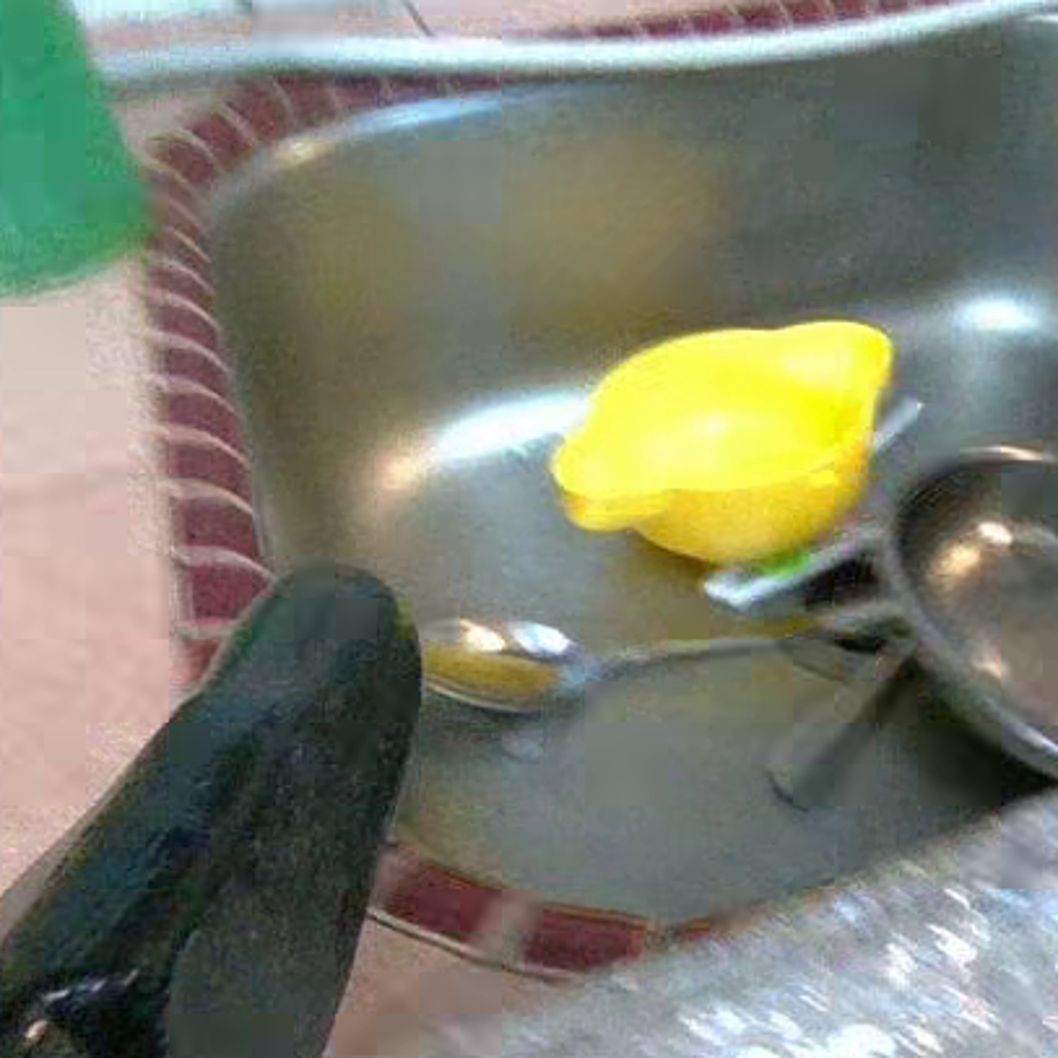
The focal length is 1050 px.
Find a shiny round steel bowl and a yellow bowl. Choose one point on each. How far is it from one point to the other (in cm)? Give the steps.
Shiny round steel bowl: pixel (1012, 552), depth ≈ 37.9 cm
Yellow bowl: pixel (723, 443), depth ≈ 38.2 cm
Offset in the image plane ≈ 11.2 cm
Depth offset = 38.2 - 37.9 = 0.3 cm
Distance = sqrt(offset in the image plane^2 + depth offset^2) = sqrt(11.2^2 + 0.3^2) = 11.2 cm
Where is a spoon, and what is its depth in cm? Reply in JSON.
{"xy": [516, 664], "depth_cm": 34.9}
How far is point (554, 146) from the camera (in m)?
0.38
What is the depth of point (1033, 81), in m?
0.43
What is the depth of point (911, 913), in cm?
12.4
